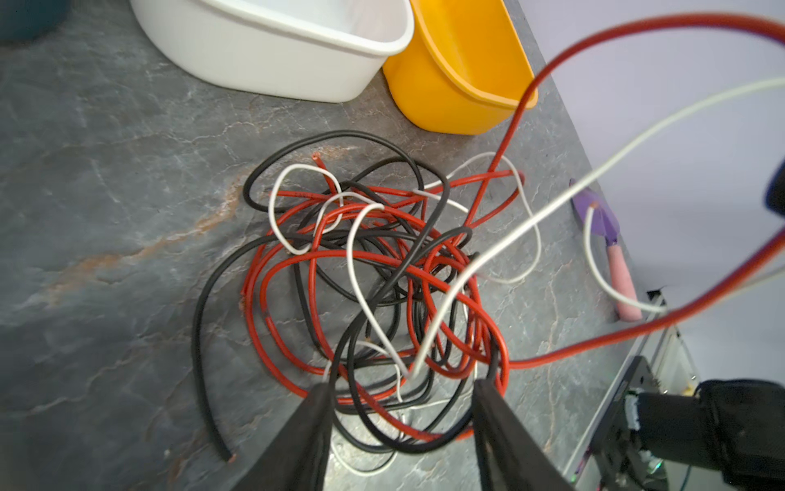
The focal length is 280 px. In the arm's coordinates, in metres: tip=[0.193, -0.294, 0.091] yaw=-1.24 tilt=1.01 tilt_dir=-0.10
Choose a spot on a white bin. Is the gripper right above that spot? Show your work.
White bin: at (312, 50)
Where the gripper would land: (348, 394)
Offset right in the picture ≈ -0.041 m
Offset up in the picture ≈ 0.160 m
Picture right, in the arm's axes = (cos(yaw), sin(yaw)) = (cos(-1.24), sin(-1.24)) = (0.325, -0.946)
Picture up, in the arm's axes = (-sin(yaw), cos(yaw)) = (0.946, 0.325)
Move = offset right * picture right + offset up * picture up = -0.041 * (0.325, -0.946) + 0.160 * (0.946, 0.325) = (0.138, 0.091) m
Target = tip + move = (0.193, -0.294) + (0.138, 0.091) = (0.331, -0.203) m
Length of the move = sqrt(0.138^2 + 0.091^2) = 0.165 m
Lined up (within 0.02 m)? 0.165 >= 0.02, so no
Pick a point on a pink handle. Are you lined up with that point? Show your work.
Pink handle: at (631, 314)
Where the gripper would land: (348, 394)
Offset right in the picture ≈ 0.423 m
Offset up in the picture ≈ 0.072 m
Picture right, in the arm's axes = (cos(yaw), sin(yaw)) = (cos(-1.24), sin(-1.24)) = (0.325, -0.946)
Picture up, in the arm's axes = (-sin(yaw), cos(yaw)) = (0.946, 0.325)
Move = offset right * picture right + offset up * picture up = 0.423 * (0.325, -0.946) + 0.072 * (0.946, 0.325) = (0.206, -0.377) m
Target = tip + move = (0.193, -0.294) + (0.206, -0.377) = (0.399, -0.671) m
Length of the move = sqrt(0.206^2 + (-0.377)^2) = 0.430 m
Lined up (within 0.02 m)? 0.430 >= 0.02, so no
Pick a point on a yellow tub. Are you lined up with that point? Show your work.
Yellow tub: at (470, 31)
Where the gripper would land: (348, 394)
Offset right in the picture ≈ 0.135 m
Offset up in the picture ≈ 0.360 m
Picture right, in the arm's axes = (cos(yaw), sin(yaw)) = (cos(-1.24), sin(-1.24)) = (0.325, -0.946)
Picture up, in the arm's axes = (-sin(yaw), cos(yaw)) = (0.946, 0.325)
Move = offset right * picture right + offset up * picture up = 0.135 * (0.325, -0.946) + 0.360 * (0.946, 0.325) = (0.384, -0.011) m
Target = tip + move = (0.193, -0.294) + (0.384, -0.011) = (0.577, -0.305) m
Length of the move = sqrt(0.384^2 + (-0.011)^2) = 0.384 m
Lined up (within 0.02 m)? 0.384 >= 0.02, so no
